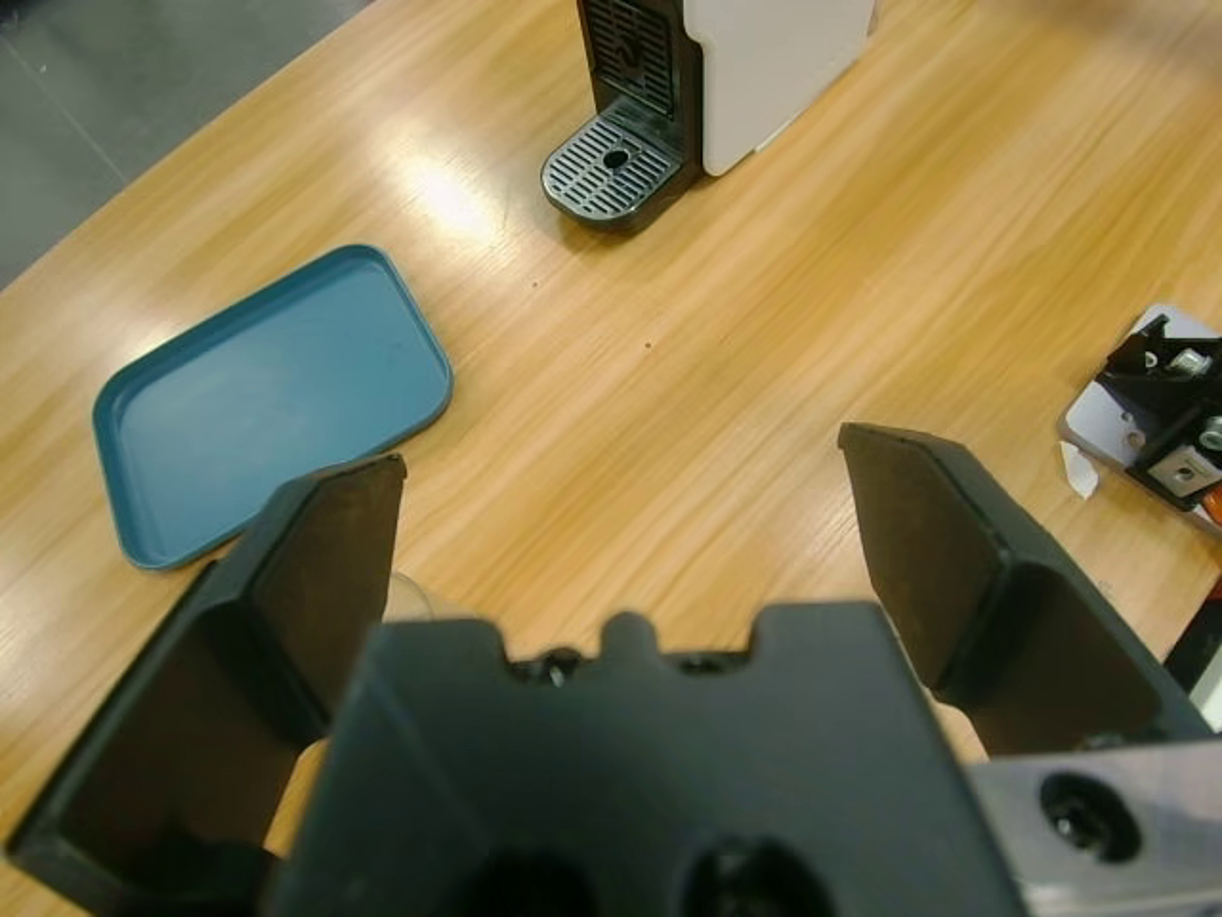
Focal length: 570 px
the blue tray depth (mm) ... 401
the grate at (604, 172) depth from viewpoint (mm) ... 393
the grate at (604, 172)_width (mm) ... 73
